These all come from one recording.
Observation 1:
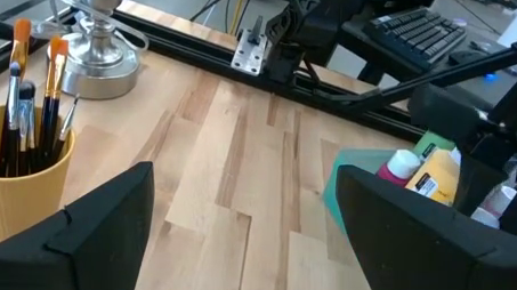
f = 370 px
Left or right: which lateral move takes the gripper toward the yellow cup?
Left

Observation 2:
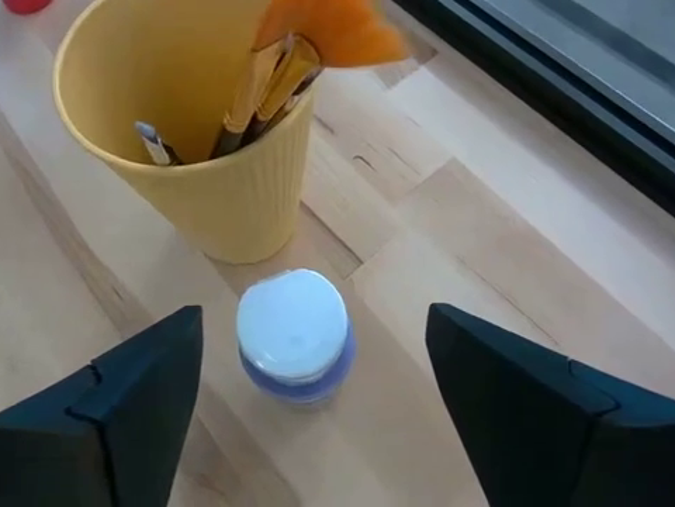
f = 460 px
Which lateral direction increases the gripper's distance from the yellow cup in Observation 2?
Right

